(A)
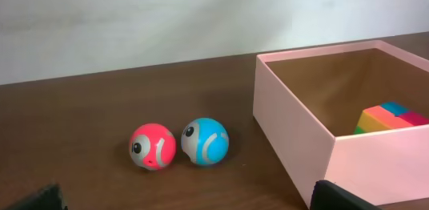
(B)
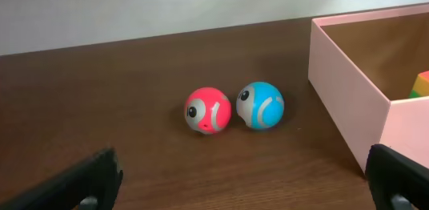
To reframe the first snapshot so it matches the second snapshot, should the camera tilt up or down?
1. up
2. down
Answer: 2
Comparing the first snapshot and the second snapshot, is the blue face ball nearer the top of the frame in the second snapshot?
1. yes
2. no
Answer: 1
